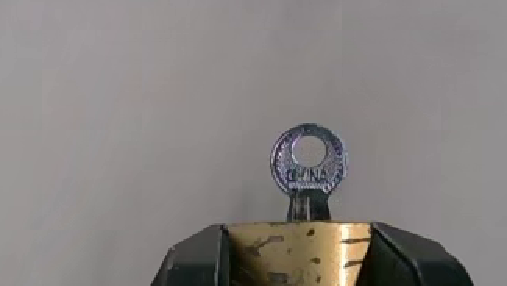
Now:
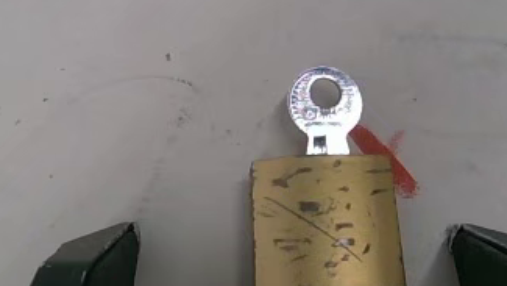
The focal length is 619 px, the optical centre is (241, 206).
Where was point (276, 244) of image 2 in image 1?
moved
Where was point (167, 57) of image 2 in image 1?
[94, 223]
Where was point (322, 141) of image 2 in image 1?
moved
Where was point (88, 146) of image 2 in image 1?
out of view
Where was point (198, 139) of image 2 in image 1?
out of view
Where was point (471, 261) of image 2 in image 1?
on the gripper
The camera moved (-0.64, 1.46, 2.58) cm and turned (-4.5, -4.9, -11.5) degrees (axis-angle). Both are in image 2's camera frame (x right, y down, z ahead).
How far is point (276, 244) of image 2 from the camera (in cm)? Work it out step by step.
Same point in image 1: it moved, so can't triangulate
Estimated depth ≈ 9.3 cm
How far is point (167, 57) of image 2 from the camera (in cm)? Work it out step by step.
Same point in image 1: (94, 223)
Lens distortion: small
With the camera's turn undone = (94, 223) rotated by (4.5, 4.9, 11.5) degrees = (153, 151)
Disparity in y = 151 - 57 = 94 px
Pixels from centre = 151 - 206 = -55 px
Depth = (focal length * move down - pixels from centre * move ahead) / disparity = (619 * 1.46 - (-55) * 2.58) / 94 = (903.74 - (-141.9)) / 94 = 1045.64 / 94 = 11.1 cm
